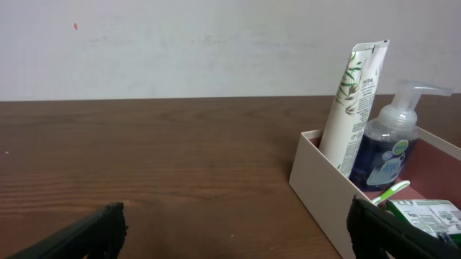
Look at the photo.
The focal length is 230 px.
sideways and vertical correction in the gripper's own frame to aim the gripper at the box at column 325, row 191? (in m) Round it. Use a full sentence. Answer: The sideways and vertical offset from the gripper's axis to the box at column 325, row 191 is 0.11 metres to the right and 0.11 metres down.
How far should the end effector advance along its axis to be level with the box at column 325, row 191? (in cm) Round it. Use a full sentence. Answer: The along-axis distance from the fingertips to the box at column 325, row 191 works out to 14 centimetres.
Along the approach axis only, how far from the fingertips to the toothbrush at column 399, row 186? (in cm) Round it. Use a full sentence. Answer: The along-axis distance from the fingertips to the toothbrush at column 399, row 186 works out to 21 centimetres.
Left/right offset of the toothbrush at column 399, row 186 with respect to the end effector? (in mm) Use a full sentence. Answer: The lateral move that lines the hand up with the toothbrush at column 399, row 186 is 257 millimetres to the right.
